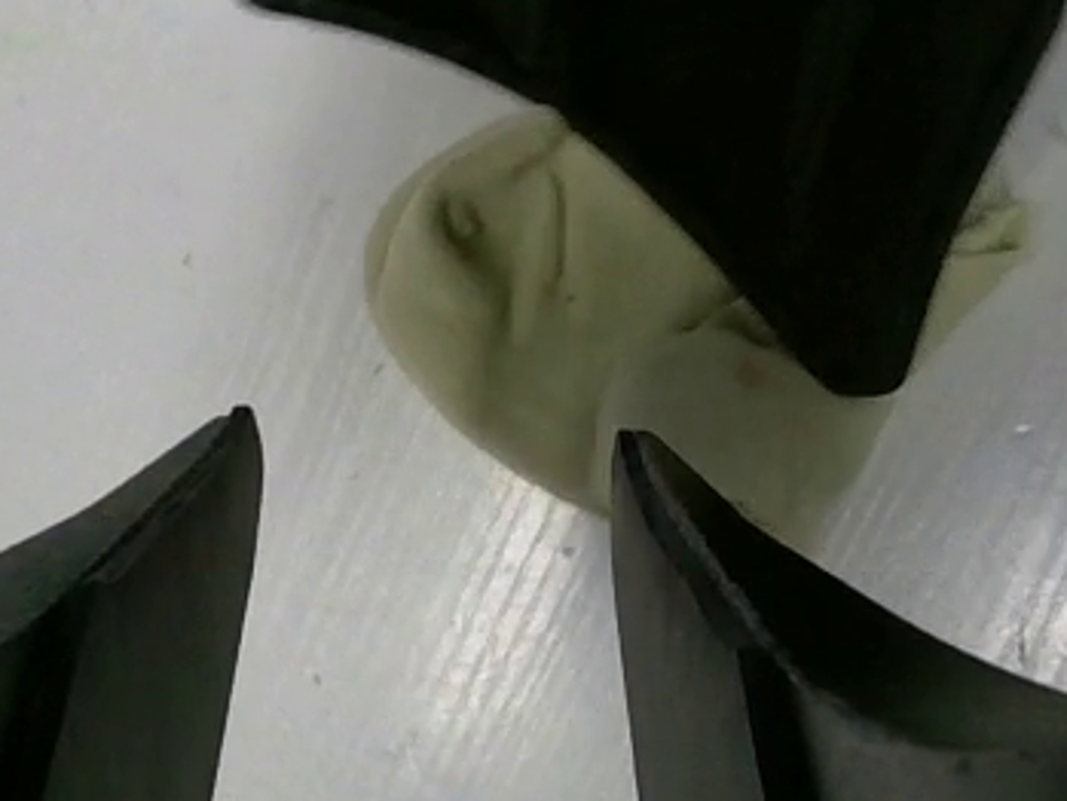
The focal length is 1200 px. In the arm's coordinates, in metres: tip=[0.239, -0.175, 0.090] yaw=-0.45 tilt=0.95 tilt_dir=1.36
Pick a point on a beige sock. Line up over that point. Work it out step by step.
Beige sock: at (551, 310)
Going straight down, the gripper lands at: (569, 422)
Error right in the picture ≈ -0.004 m
Error up in the picture ≈ 0.020 m
Picture right, in the arm's axes = (cos(yaw), sin(yaw)) = (cos(-0.45), sin(-0.45)) = (0.900, -0.435)
Picture up, in the arm's axes = (-sin(yaw), cos(yaw)) = (0.435, 0.900)
Move = error right × picture right + error up × picture up = -0.004 × (0.900, -0.435) + 0.020 × (0.435, 0.900) = (0.005, 0.020) m
Target = tip + move = (0.239, -0.175) + (0.005, 0.020) = (0.244, -0.155) m
Length of the move = √(0.005² + 0.020²) = 0.021 m
Lined up to begin with (within 0.02 m)? 0.021 ≥ 0.02, so no
